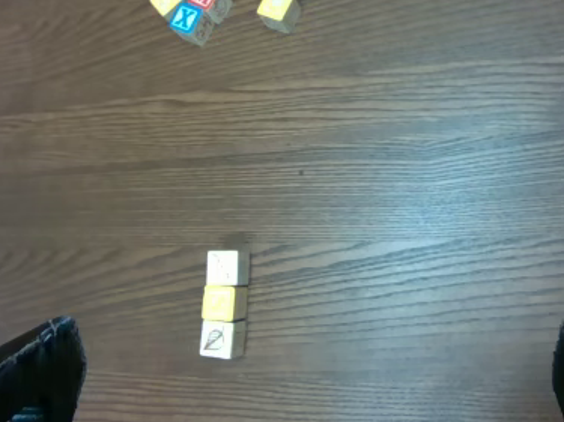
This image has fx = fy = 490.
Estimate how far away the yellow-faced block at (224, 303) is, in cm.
43.2
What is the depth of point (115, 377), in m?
0.473
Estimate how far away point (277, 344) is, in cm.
44.0
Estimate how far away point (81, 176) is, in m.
0.534
